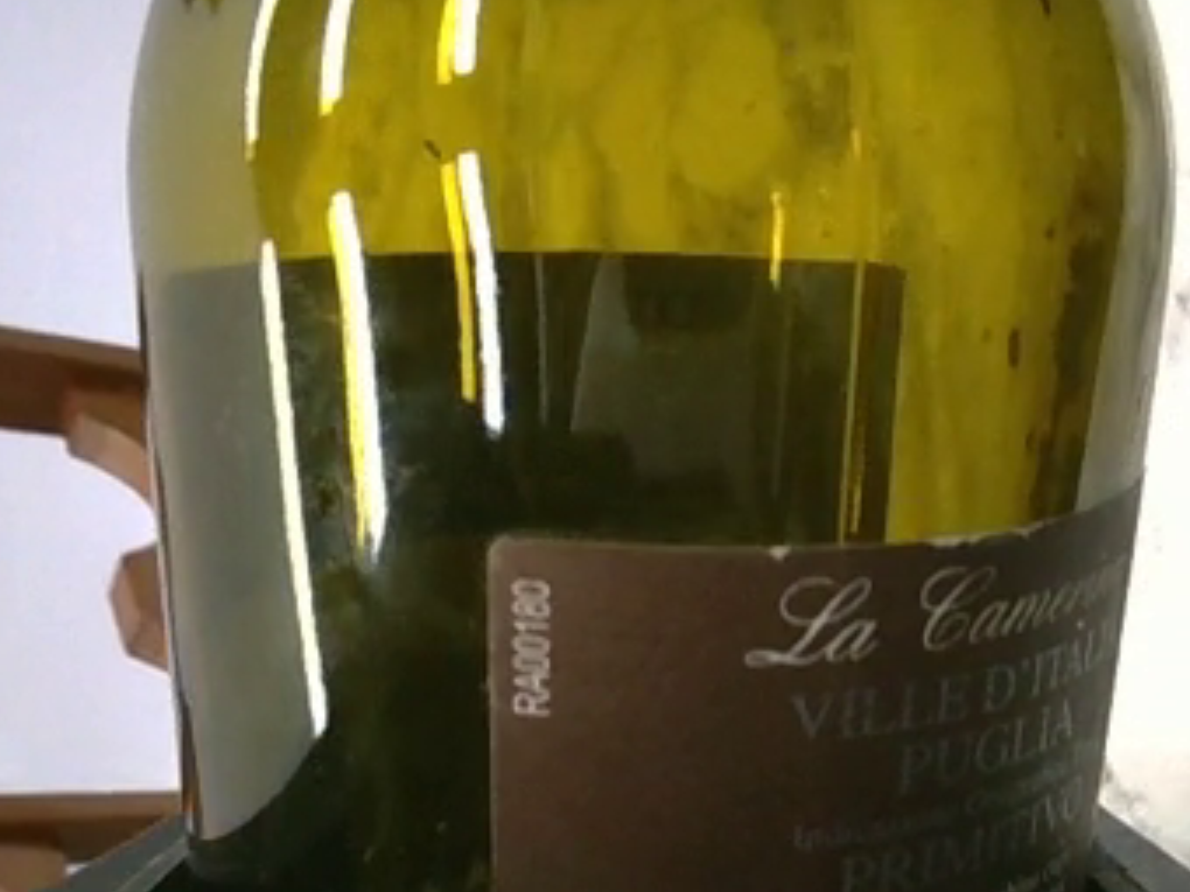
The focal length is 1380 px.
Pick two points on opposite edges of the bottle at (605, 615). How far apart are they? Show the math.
Physical span ~ 6.6 cm
Edge pixels: (169, 615), (1118, 615)
Span in pixels = 1118 - 169 = 949 px
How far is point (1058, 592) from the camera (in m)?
0.087
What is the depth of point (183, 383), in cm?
8.7
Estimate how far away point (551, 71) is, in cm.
7.4
